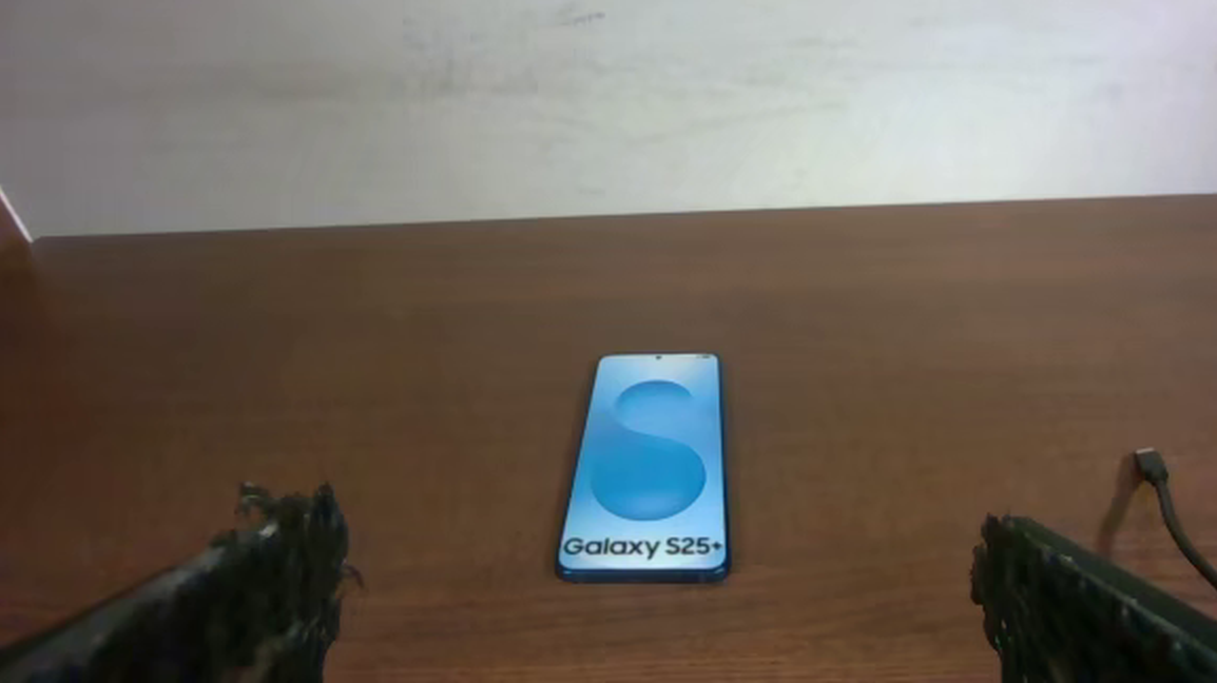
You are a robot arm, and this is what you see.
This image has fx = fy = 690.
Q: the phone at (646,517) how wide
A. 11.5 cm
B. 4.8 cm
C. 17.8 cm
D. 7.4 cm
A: D
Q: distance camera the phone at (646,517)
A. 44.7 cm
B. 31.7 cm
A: B
